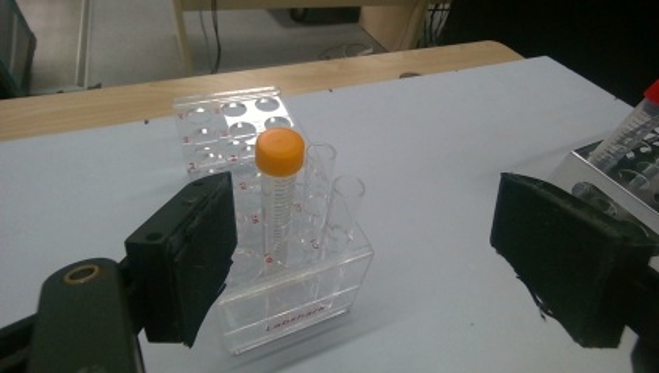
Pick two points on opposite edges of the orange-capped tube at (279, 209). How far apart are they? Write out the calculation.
Actual size ≈ 6.6 cm
Opposite edges: (279, 128), (279, 266)
Size in the image = 266 - 128 = 138 px
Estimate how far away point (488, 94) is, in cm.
44.0
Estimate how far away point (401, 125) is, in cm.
36.9
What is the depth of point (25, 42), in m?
1.39
